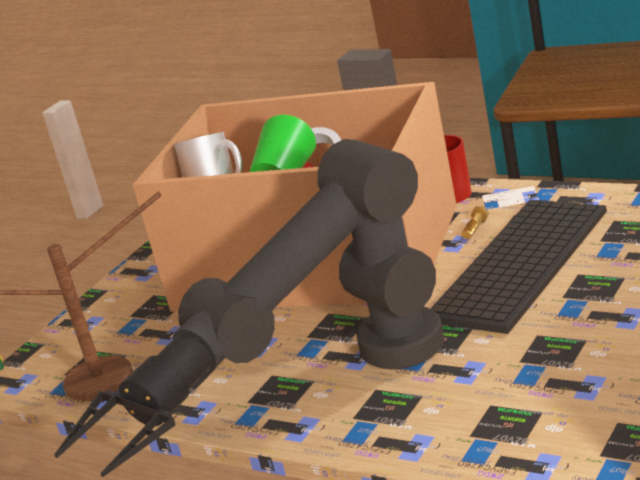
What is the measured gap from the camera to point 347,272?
1.733 m

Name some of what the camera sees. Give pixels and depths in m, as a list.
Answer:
- keyboard (517,265): 1.886 m
- bolt (475,221): 2.035 m

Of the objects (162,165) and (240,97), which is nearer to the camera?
(162,165)

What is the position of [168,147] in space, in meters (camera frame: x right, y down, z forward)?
(-0.236, -0.144, 2.029)

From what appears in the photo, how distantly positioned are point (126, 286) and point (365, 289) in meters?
0.564

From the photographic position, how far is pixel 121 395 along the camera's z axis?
1.599 m

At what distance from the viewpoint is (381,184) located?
1.626m

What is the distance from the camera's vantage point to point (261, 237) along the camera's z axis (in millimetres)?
1908

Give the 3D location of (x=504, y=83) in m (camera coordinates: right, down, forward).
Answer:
(0.521, -0.442, 3.675)

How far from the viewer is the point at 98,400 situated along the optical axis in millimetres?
1608

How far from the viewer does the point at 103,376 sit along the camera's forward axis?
1.857 metres

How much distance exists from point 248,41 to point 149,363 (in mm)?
4050

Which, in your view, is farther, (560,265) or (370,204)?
(560,265)

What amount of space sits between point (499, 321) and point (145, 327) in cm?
55.8

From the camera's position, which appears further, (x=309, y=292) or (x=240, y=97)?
(x=240, y=97)

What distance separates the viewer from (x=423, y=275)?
67.31 inches

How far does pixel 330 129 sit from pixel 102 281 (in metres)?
0.465

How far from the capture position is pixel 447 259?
1982mm
